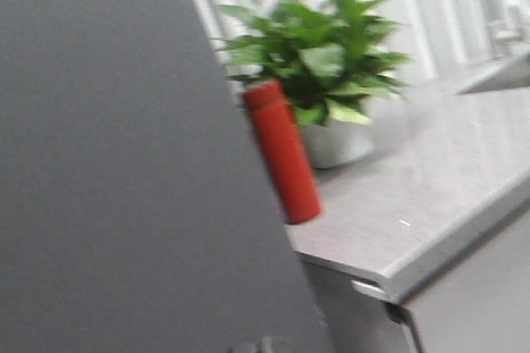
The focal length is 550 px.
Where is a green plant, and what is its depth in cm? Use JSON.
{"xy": [328, 58], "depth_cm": 104.0}
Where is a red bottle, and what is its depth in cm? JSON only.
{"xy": [275, 128], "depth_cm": 90.5}
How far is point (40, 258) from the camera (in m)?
0.477
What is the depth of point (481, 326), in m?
0.834
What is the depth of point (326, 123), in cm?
114.4
